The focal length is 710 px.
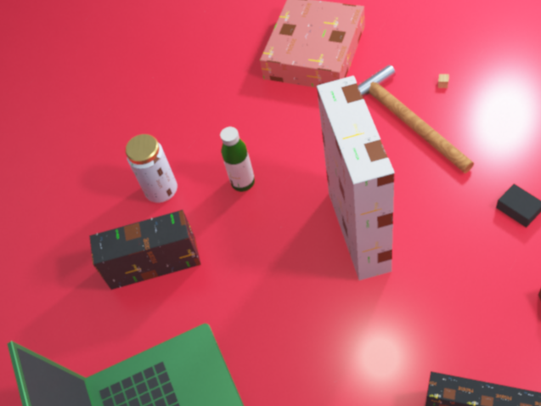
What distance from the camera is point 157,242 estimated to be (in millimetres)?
1175

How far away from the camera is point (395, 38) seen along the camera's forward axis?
1.485 meters

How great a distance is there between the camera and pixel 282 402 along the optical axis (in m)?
1.100

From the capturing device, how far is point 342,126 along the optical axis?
3.324 feet

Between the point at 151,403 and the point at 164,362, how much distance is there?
68 mm

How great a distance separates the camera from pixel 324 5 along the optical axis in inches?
58.47

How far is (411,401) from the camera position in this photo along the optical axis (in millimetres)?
1075

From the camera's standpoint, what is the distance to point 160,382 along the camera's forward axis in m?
1.129

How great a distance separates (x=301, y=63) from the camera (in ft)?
4.612

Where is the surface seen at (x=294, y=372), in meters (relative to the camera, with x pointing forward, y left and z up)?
(1.123, -0.038, -0.268)

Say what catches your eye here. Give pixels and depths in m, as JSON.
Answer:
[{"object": "box", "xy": [520, 205], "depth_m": 1.203}, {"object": "bottle", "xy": [236, 160], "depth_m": 1.247}, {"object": "hammer", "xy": [412, 118], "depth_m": 1.335}]

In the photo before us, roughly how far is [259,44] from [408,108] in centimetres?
36.6

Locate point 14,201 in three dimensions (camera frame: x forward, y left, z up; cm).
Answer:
(138.4, 49.8, 0.3)

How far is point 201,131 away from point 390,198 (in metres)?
0.529

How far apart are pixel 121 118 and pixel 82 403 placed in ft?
2.008
